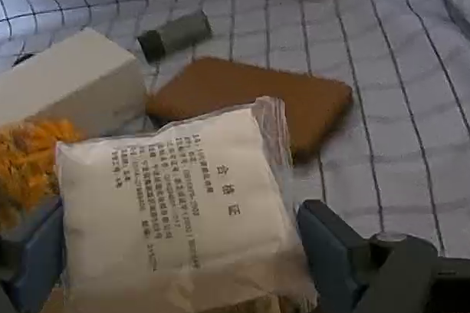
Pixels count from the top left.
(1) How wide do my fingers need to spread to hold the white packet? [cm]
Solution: 5.0
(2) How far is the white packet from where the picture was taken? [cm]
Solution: 12.5
